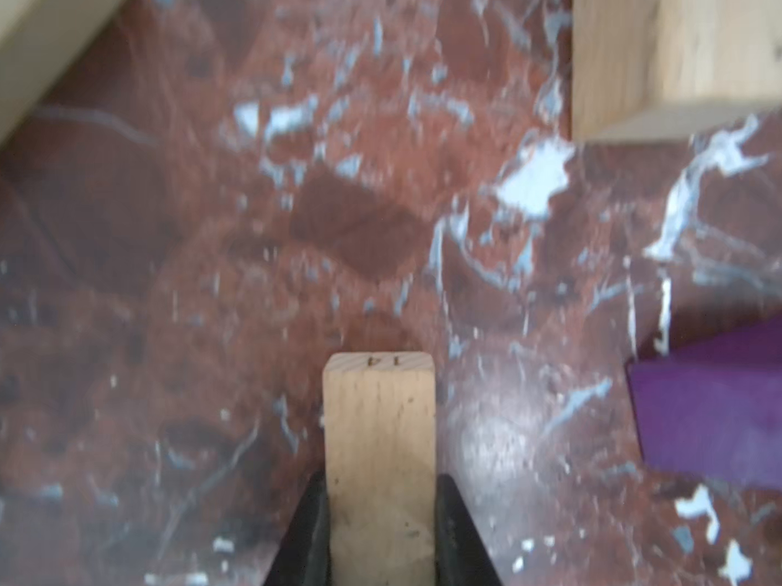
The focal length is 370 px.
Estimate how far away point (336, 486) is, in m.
0.084
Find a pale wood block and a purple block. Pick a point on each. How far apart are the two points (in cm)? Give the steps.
Pale wood block: pixel (378, 388), depth ≈ 8.2 cm
Purple block: pixel (755, 404), depth ≈ 8.5 cm
Difference in the image plane ≈ 8.6 cm
Depth difference = 8.5 - 8.2 = 0.3 cm
Total distance = √(difference in the image plane² + depth difference²) = √(8.6² + 0.3²) = 8.6 cm
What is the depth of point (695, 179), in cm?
9.8
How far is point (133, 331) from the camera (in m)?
0.091
